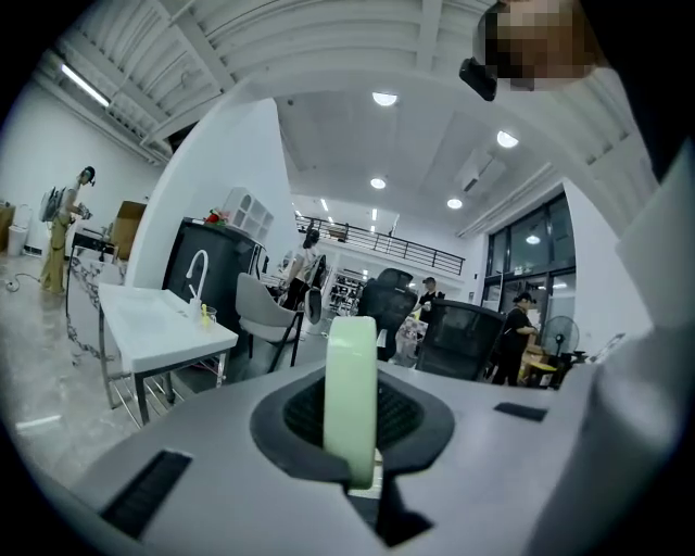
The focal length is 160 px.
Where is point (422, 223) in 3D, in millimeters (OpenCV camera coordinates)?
(3285, -2343, 6393)

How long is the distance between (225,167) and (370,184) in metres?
5.823

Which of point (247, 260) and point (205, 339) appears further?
point (247, 260)

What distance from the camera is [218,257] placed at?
94.7cm

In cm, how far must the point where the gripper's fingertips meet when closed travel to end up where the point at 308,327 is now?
313.6

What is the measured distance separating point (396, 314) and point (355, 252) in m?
5.092

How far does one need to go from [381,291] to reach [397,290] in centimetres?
14.0

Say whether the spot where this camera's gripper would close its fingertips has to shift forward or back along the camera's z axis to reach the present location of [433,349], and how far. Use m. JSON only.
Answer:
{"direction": "forward", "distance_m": 0.913}

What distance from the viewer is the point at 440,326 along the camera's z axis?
0.994m

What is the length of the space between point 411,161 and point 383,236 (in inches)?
117.70

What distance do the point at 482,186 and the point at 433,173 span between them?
174.4cm

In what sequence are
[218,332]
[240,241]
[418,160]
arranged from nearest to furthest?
[218,332] → [240,241] → [418,160]

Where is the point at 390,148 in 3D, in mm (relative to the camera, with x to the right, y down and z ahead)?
(1471, -4272, 4455)

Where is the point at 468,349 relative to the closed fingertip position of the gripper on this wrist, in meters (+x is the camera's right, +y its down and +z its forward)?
(0.801, 0.413, 0.772)

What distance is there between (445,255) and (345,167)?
5.381 metres

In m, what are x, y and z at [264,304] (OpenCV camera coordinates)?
(-0.475, 0.155, 0.901)

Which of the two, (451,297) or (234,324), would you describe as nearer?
(234,324)

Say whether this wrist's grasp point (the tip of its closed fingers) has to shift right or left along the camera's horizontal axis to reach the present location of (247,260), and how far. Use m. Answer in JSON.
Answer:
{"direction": "left", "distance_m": 0.784}

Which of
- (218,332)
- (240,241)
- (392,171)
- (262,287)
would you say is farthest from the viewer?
(392,171)

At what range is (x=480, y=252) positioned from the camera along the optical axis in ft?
16.559

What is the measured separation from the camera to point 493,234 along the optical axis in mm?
4731

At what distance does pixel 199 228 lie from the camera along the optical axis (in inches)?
36.35

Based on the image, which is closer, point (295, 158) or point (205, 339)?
point (205, 339)

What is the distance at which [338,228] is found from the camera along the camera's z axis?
271.15 inches

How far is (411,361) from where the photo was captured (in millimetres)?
2633

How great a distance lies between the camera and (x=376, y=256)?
621.4cm

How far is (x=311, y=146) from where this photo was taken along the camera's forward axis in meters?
5.083
